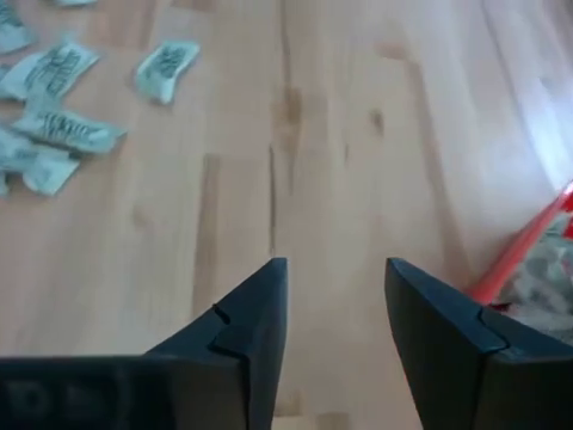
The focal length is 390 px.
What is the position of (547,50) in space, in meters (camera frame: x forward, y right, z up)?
(0.377, 0.266, 0.167)

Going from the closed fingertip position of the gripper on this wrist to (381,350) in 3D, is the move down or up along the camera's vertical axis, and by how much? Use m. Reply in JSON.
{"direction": "down", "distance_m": 0.061}

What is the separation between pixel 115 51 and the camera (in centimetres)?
27.1

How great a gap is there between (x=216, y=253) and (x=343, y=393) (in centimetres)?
10.6

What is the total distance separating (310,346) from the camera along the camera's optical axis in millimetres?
219

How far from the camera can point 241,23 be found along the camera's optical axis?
0.306 m

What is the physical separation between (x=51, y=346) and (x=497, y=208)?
0.971ft

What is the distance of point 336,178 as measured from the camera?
26.7 centimetres

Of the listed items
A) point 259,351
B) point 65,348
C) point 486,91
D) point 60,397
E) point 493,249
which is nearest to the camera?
point 60,397

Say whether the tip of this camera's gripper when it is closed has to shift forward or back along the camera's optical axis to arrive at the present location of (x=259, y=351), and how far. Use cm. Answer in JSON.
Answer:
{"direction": "back", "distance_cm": 3.9}

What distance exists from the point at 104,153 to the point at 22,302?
9.3 centimetres

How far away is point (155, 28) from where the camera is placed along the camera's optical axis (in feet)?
0.943

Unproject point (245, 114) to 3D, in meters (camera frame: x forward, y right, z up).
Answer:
(0.272, -0.028, 0.070)

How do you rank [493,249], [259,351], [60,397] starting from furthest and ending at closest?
[493,249] → [259,351] → [60,397]

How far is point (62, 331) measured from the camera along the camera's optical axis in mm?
199

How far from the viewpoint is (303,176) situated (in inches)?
10.32

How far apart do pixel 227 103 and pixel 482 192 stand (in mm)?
201

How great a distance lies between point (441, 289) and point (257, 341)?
4.2 centimetres

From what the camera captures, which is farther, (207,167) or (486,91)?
(486,91)

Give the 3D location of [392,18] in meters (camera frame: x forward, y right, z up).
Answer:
(0.346, 0.096, 0.179)

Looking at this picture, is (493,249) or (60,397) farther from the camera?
(493,249)

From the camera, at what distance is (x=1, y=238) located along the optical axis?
0.211 meters

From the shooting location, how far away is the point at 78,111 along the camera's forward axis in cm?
24.9

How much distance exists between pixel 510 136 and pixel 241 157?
0.228 metres

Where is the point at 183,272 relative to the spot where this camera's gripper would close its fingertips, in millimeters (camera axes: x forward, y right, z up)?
(113, -74, -14)

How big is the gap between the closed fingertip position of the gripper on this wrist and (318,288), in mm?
127
